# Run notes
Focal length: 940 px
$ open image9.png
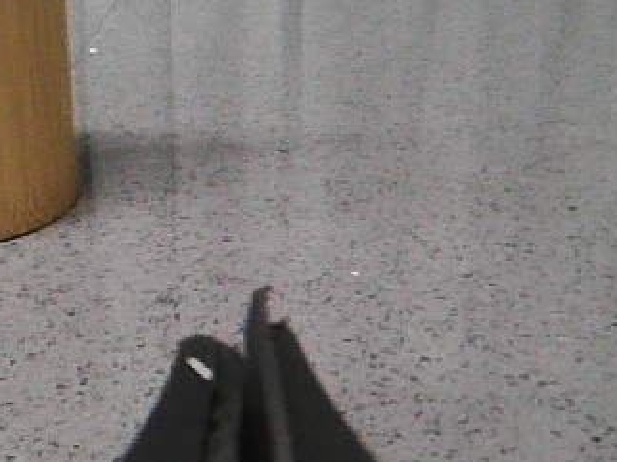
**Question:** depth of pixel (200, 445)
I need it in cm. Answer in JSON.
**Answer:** {"result_cm": 8.8}

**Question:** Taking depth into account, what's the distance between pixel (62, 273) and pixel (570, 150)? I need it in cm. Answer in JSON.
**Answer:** {"result_cm": 23.6}

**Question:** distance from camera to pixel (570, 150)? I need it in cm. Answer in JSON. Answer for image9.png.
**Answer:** {"result_cm": 43.6}

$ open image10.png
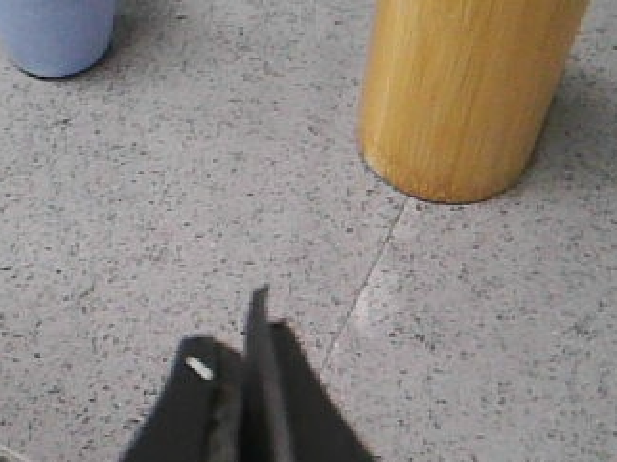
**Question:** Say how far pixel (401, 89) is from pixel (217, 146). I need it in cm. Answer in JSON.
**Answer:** {"result_cm": 10.0}

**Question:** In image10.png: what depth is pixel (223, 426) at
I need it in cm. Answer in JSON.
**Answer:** {"result_cm": 9.2}

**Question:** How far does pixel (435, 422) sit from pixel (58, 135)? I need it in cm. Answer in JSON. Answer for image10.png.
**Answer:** {"result_cm": 21.7}

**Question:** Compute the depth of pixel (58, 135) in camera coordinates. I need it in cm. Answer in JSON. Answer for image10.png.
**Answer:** {"result_cm": 44.2}

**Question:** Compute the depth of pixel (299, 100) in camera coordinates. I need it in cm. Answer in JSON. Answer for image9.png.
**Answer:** {"result_cm": 49.3}

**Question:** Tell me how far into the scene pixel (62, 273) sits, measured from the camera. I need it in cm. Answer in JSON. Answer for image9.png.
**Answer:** {"result_cm": 32.9}

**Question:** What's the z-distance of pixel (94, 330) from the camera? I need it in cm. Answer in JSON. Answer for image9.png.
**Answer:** {"result_cm": 29.7}

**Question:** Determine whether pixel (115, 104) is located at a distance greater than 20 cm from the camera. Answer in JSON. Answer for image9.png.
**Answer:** {"result": true}

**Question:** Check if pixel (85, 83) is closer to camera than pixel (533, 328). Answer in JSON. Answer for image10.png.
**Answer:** {"result": false}

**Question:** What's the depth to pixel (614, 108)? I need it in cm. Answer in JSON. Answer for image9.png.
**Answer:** {"result_cm": 48.6}

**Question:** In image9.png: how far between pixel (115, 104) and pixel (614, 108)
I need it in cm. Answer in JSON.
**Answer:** {"result_cm": 25.2}

